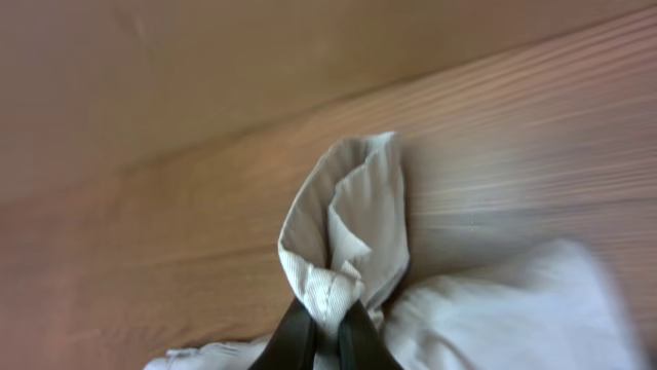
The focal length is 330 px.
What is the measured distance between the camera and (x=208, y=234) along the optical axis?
0.46 metres

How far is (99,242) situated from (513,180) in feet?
2.04

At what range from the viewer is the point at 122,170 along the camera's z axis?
1.848ft

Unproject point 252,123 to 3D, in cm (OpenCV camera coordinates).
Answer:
(-10.0, -8.2, 45.5)

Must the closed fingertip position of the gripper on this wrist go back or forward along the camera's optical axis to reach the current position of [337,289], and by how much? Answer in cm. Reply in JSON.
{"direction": "back", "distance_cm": 1.8}

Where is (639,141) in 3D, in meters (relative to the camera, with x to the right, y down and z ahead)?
(0.273, -0.037, 0.287)

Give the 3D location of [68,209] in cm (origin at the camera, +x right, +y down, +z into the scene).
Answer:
(-47.6, 4.7, 61.1)

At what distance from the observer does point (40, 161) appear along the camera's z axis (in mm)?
489

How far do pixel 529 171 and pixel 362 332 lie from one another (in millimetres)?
317

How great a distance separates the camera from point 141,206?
531 mm

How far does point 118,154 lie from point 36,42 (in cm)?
27.3

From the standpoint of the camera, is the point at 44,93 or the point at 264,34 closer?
the point at 264,34

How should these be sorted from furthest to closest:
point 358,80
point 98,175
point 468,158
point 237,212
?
1. point 98,175
2. point 237,212
3. point 358,80
4. point 468,158

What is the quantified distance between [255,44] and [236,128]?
0.19m

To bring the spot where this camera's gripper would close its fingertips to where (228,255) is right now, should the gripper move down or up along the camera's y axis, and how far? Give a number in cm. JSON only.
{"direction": "down", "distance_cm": 6.1}

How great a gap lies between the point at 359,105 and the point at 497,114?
0.495ft

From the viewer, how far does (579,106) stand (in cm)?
31.0

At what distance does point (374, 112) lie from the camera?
1.293 ft

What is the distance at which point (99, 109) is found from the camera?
14.37 inches

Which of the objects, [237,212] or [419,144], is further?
[237,212]

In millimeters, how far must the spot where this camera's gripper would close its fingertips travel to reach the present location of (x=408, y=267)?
270

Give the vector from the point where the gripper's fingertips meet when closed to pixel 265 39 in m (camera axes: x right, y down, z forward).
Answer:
(-0.052, -0.160, 0.195)

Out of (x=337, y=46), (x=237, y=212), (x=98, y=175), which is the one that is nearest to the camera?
(x=337, y=46)

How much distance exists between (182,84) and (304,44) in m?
0.14

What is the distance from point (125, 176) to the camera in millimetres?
558

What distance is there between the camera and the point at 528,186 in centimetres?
31.6
